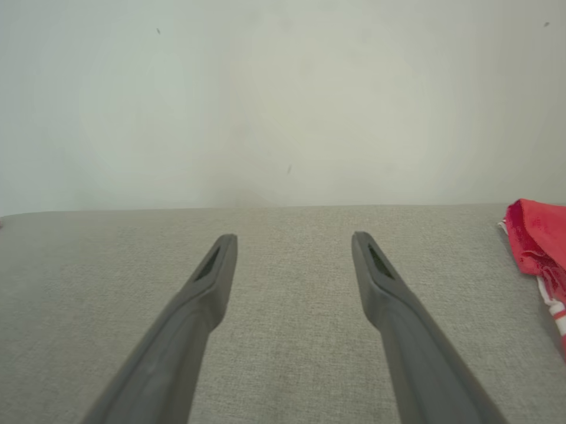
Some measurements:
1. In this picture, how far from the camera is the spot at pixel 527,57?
37.4 centimeters.
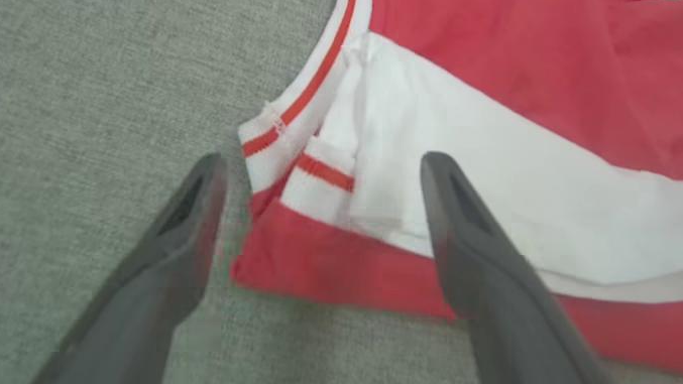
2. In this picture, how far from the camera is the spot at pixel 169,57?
14.1 centimeters.
